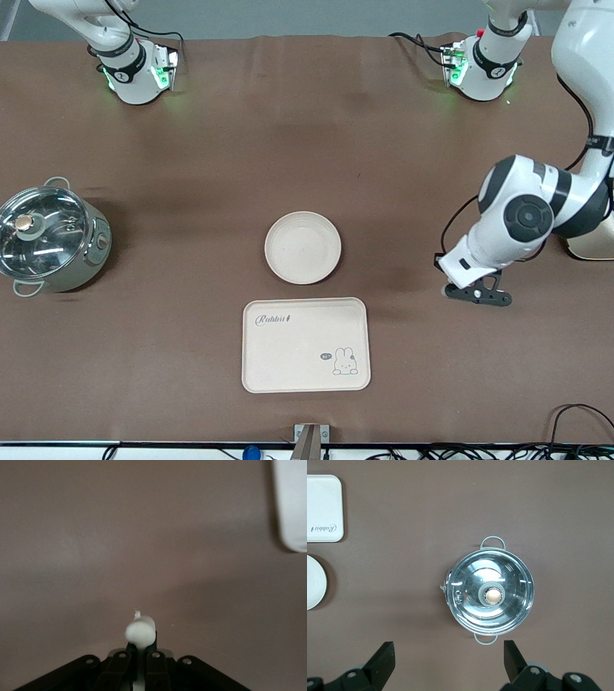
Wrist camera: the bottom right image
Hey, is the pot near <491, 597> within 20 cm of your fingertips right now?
no
